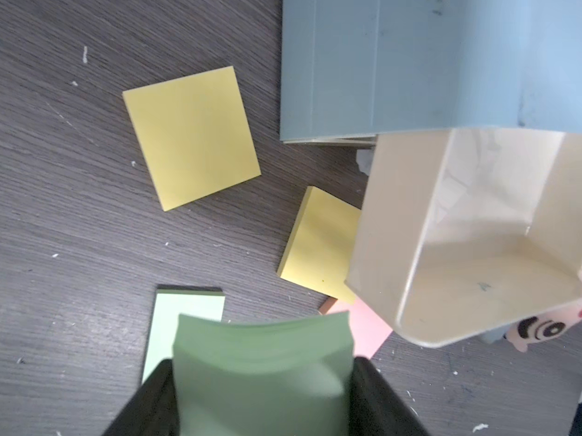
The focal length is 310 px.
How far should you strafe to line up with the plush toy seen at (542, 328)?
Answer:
The sideways correction needed to align the end effector with the plush toy seen at (542, 328) is 286mm to the right.
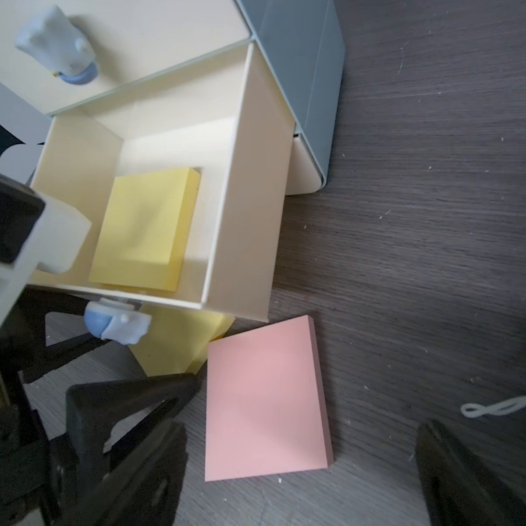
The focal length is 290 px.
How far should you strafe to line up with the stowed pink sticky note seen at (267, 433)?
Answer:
The sideways correction needed to align the end effector with the stowed pink sticky note seen at (267, 433) is 23mm to the left.
